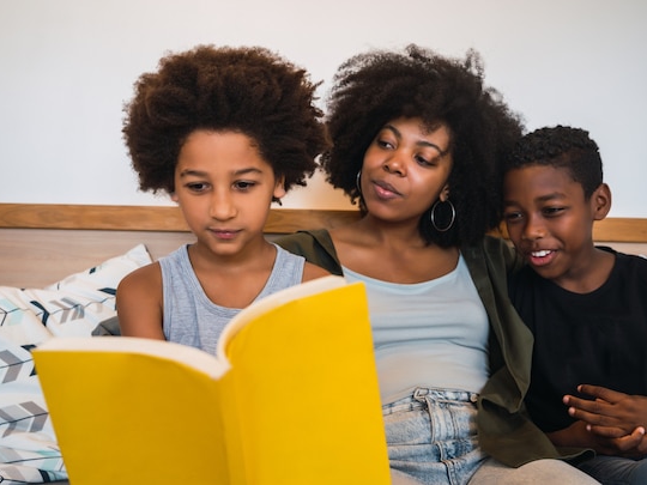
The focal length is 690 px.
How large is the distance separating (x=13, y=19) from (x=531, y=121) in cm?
126

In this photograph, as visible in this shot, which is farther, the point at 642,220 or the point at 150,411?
the point at 642,220

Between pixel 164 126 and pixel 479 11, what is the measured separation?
3.16 feet

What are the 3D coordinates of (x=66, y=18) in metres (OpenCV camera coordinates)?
(-0.60, -0.52, 1.61)

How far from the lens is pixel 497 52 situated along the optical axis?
66.6 inches

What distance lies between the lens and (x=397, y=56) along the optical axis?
145 cm

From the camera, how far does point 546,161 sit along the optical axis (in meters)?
1.34

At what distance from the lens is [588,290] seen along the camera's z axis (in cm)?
135

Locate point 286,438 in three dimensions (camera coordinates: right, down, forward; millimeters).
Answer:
(-38, 205, 718)

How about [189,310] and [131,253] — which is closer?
[189,310]

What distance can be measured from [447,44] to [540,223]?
1.91 feet

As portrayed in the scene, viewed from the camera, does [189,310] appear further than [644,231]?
No

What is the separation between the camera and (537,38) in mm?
1700

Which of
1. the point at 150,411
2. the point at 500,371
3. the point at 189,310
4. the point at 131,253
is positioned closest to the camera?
the point at 150,411

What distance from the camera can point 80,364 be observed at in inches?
25.8

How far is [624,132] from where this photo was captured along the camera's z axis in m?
1.74

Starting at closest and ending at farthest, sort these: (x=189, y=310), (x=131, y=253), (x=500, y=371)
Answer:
(x=189, y=310) → (x=500, y=371) → (x=131, y=253)

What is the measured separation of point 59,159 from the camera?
1.63m

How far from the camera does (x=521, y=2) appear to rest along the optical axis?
1.69 meters

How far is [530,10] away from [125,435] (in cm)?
144

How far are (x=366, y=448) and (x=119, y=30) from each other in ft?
4.05

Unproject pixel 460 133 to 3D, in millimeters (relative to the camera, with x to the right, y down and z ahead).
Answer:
(277, -220, 1390)

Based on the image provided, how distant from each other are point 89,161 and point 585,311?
1.15 metres
